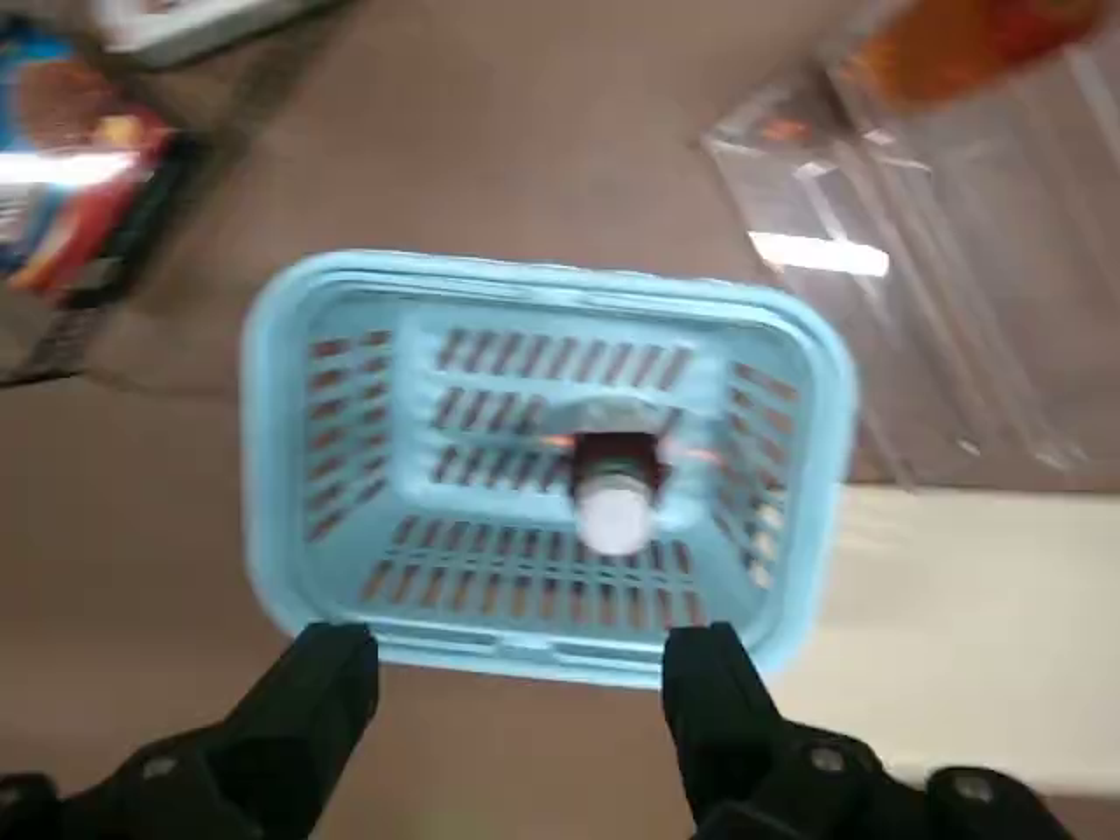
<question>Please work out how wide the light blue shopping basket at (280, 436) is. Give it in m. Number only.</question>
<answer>0.325</answer>
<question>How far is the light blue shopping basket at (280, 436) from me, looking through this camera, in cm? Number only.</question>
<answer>37.5</answer>
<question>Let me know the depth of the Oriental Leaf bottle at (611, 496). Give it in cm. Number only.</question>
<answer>34.5</answer>
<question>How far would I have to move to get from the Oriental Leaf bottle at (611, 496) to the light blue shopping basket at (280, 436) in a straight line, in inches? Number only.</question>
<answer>7.3</answer>
